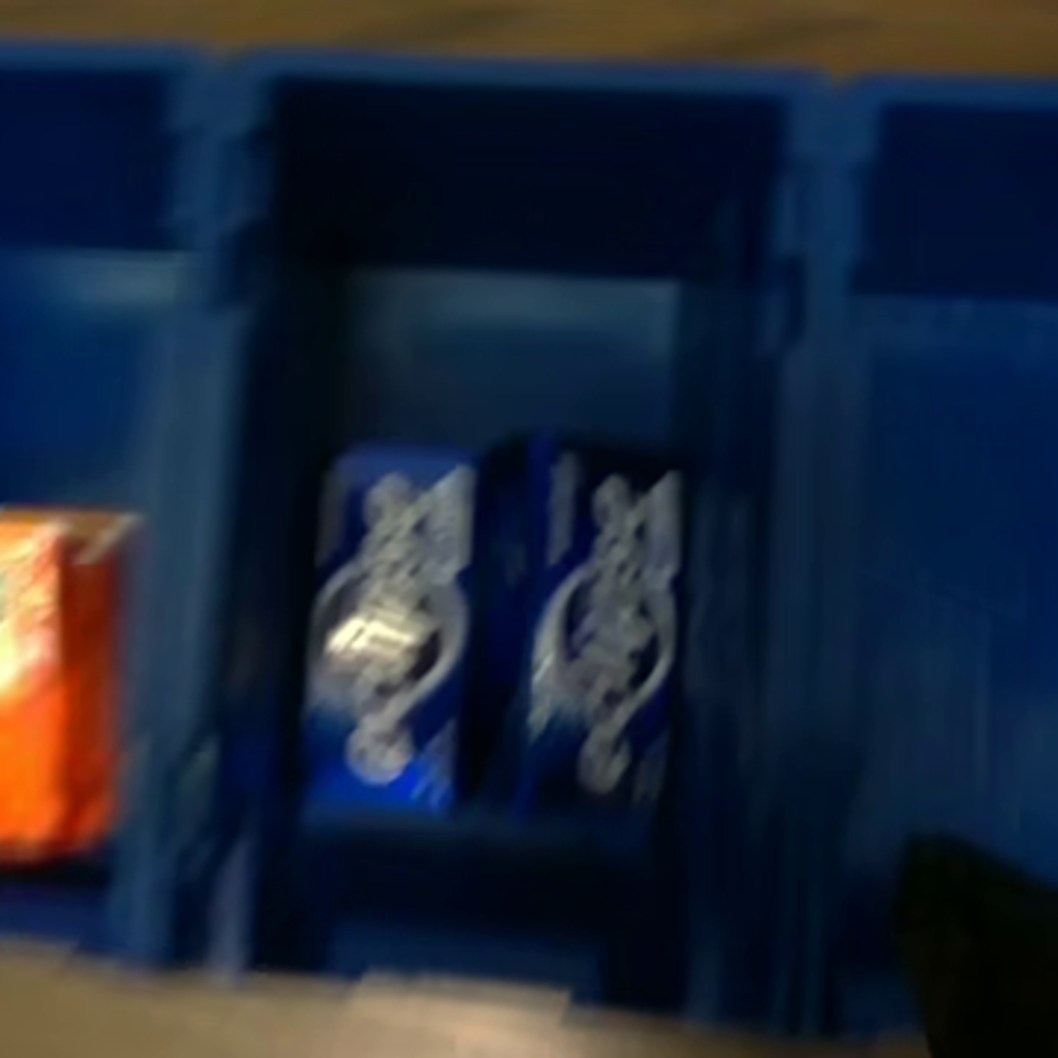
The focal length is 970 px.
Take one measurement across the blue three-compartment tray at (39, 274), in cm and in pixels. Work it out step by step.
Physical size ≈ 16.8 cm
Edges: (472, 974), (506, 64)
Size in pixels = √((506 - 472)² + (974 - 64)²) = 911 px
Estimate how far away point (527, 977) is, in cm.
18.9
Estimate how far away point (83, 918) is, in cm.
18.6
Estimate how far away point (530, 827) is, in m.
0.22
